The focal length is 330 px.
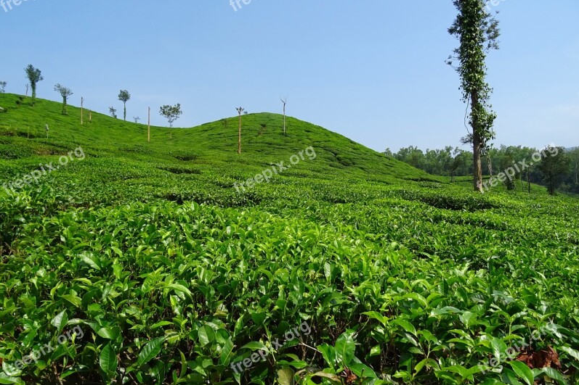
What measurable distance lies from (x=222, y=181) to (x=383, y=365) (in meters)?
14.2

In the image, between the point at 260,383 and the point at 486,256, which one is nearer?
the point at 260,383

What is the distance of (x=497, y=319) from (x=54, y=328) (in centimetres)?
312

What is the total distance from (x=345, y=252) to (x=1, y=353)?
2.94 m

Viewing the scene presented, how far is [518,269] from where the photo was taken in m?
4.50

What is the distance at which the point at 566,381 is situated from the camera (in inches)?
77.1

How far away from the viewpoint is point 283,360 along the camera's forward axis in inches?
78.5

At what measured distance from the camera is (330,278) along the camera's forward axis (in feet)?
9.69

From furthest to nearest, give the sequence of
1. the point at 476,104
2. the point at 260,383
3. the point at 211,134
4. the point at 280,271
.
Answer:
1. the point at 211,134
2. the point at 476,104
3. the point at 280,271
4. the point at 260,383

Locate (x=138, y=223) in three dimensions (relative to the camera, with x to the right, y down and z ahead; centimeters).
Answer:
(-211, 44, 460)

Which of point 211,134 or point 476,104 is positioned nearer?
point 476,104

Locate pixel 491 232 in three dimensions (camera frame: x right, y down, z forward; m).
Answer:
(4.69, 0.93, 7.65)

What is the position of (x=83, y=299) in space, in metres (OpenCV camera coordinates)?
(-1.51, 0.79, 2.41)

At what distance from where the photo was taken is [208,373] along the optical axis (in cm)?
193

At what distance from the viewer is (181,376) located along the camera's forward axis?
188 cm

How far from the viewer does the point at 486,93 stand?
68.6 ft

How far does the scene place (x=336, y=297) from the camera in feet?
7.85

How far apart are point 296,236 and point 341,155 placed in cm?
5426

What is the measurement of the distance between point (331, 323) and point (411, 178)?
47298 millimetres

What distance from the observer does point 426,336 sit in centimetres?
204

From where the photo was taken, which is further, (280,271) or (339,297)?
(280,271)

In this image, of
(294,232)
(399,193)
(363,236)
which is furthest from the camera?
(399,193)

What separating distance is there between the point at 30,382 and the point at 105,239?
1.88 metres
